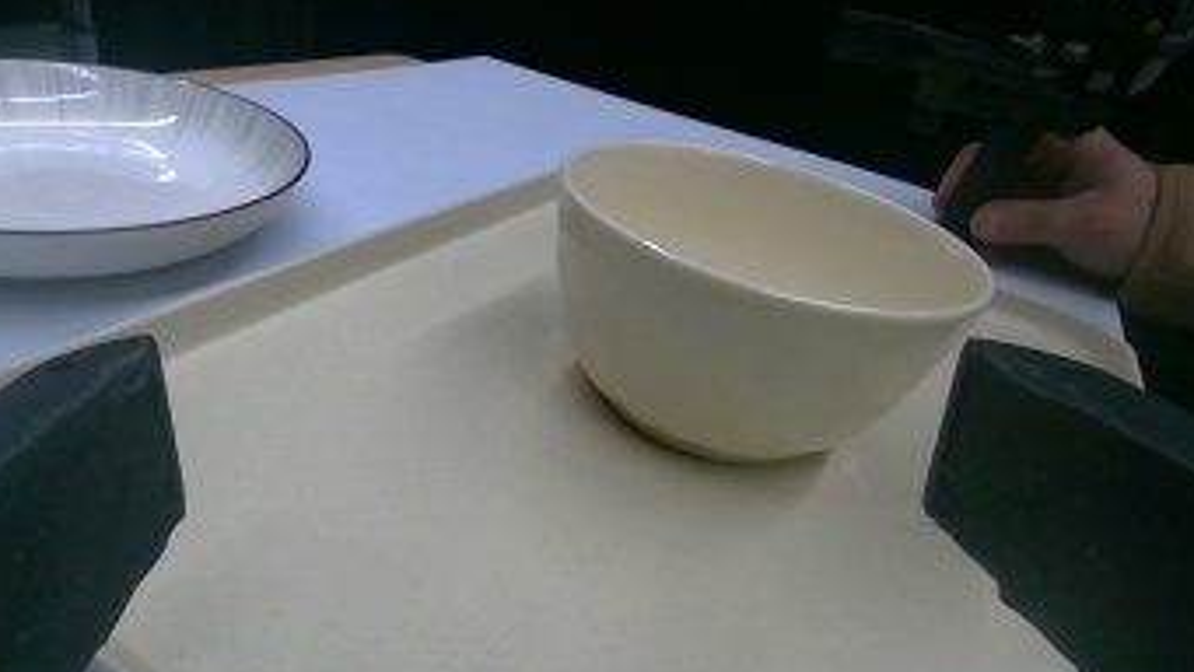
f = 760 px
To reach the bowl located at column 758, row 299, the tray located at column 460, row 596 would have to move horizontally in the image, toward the right.
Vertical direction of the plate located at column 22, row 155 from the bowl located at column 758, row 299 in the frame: up
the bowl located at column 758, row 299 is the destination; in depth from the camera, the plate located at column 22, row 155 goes closer
